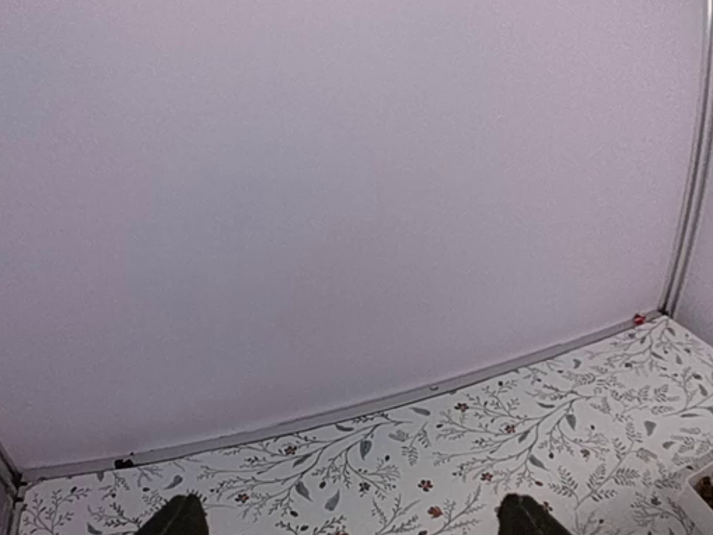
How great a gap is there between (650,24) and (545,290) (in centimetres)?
45.7

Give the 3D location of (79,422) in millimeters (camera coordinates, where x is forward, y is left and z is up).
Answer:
(530, 363, -201)

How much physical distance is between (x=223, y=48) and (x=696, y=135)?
78.8cm

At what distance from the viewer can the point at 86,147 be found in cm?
41.7

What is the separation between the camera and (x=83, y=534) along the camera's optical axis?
433 mm

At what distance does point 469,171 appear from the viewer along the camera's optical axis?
22.59 inches

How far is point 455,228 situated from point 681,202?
50.7cm

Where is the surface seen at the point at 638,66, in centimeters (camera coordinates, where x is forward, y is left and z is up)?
(59.5, -42.5, 30.6)

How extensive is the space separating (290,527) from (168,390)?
0.23 metres

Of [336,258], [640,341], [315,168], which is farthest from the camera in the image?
[640,341]

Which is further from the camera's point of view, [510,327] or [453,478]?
[510,327]

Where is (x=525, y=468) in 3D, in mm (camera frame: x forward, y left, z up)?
(519, -206, -242)

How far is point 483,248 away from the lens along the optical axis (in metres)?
0.63

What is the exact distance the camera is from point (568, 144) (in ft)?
1.99

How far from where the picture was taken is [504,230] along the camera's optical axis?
0.63m

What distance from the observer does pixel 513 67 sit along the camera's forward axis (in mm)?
535

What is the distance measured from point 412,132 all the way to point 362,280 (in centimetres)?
18.8

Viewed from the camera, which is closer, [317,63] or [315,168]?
[317,63]

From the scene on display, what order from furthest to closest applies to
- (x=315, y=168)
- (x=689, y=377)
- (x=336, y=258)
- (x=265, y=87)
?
(x=689, y=377), (x=336, y=258), (x=315, y=168), (x=265, y=87)

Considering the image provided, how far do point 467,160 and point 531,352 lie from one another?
35.9cm

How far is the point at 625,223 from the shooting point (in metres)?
0.71

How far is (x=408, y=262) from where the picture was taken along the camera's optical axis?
59.7 centimetres

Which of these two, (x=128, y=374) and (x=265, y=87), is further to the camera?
(x=128, y=374)
